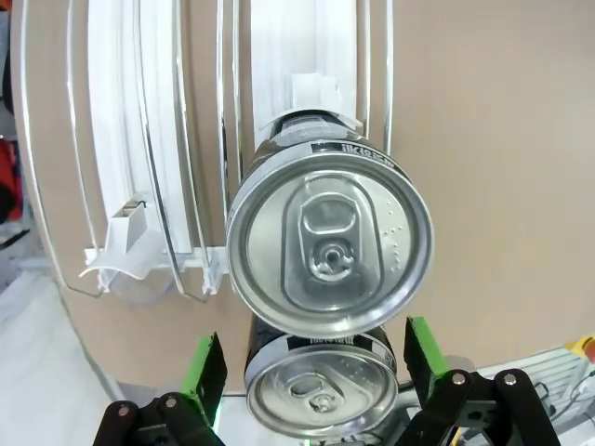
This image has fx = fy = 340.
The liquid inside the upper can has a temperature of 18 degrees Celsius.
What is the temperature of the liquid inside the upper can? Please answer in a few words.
18 degrees Celsius
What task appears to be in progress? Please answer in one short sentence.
The gripper appears to be handling beverage cans at a dispensing rack.
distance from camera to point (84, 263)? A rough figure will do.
That's 10 inches.
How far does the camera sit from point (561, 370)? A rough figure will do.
21 inches.
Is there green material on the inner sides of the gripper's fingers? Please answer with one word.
Yes
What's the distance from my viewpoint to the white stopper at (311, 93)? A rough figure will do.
Roughly 8 inches.
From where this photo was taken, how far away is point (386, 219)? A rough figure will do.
Estimated at 3 inches.
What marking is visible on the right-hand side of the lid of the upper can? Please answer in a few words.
Small raised dots
